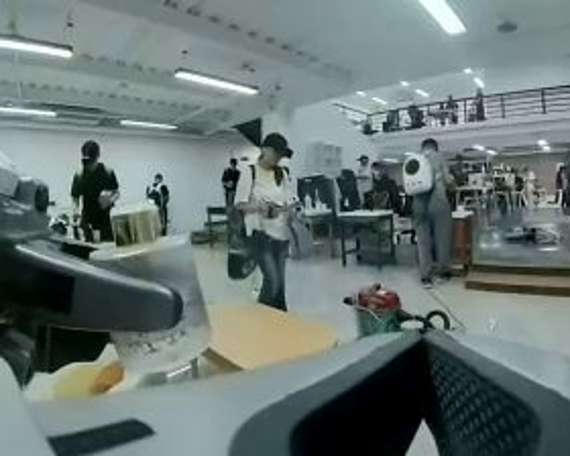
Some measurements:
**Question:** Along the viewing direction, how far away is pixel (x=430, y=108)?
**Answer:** 476.2 centimetres

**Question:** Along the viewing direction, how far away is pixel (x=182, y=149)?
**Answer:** 629.6 centimetres

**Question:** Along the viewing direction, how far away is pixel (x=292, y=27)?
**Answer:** 308.6 centimetres

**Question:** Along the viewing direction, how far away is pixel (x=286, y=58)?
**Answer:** 373.7 centimetres

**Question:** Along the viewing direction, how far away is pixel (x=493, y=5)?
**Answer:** 194.7 centimetres

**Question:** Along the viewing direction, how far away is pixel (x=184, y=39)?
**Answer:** 350.0 centimetres

